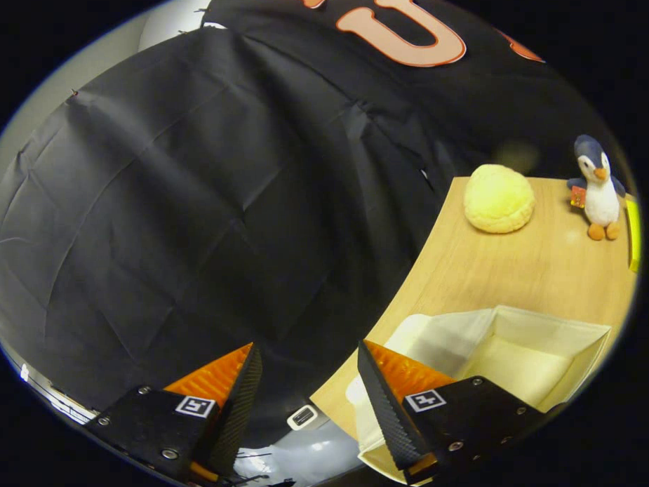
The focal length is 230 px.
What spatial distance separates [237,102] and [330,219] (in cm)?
54.6

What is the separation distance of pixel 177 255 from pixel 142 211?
173 mm

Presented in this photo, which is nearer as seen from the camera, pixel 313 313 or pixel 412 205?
pixel 313 313

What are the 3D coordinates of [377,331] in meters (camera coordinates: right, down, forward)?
(0.123, 0.225, 0.474)

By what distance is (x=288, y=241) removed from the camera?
2.277 ft

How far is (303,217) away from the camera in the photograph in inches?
28.15

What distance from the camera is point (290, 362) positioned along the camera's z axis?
2.395ft

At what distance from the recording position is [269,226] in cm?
65.8

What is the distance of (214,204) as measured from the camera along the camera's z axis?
570 mm

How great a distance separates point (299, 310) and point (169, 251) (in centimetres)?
46.1

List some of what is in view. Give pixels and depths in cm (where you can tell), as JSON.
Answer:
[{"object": "wooden table", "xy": [525, 271]}, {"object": "yellow bun-shaped plush", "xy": [498, 198], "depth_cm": 32.9}, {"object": "penguin plush", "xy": [596, 188]}, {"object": "storage box", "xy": [525, 354]}, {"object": "small white tag", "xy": [302, 416]}]

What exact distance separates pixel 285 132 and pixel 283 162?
11.9 centimetres

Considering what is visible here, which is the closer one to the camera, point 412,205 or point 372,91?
point 372,91

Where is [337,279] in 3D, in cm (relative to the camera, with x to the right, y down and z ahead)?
(4.8, 14.5, 79.9)

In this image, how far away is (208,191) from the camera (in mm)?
556

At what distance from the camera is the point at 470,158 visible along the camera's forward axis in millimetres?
634

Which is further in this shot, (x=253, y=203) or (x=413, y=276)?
(x=253, y=203)

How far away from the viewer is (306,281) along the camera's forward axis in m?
0.737
